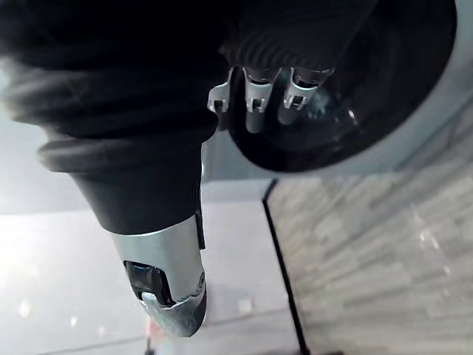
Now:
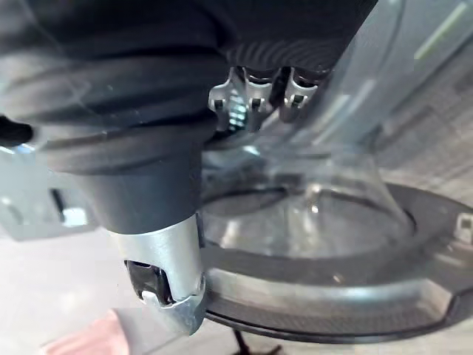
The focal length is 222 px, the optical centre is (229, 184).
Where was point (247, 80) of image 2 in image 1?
on the gripper
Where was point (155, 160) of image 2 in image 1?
on the gripper
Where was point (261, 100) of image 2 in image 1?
on the gripper
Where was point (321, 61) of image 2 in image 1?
on the gripper
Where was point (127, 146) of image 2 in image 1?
on the gripper
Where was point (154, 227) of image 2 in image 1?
on the gripper
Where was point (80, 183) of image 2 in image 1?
on the gripper
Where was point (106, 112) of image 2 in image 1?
on the gripper
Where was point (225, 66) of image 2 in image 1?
on the gripper
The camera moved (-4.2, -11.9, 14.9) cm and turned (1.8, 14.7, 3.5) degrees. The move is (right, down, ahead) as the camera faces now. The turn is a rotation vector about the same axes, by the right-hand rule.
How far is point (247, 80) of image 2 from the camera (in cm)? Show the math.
Match in image 1: it moves with the camera, so can't triangulate
Depth by eye ~ 14.2 cm
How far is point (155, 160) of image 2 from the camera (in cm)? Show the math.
Match in image 1: it moves with the camera, so can't triangulate
Depth by eye ~ 5.9 cm
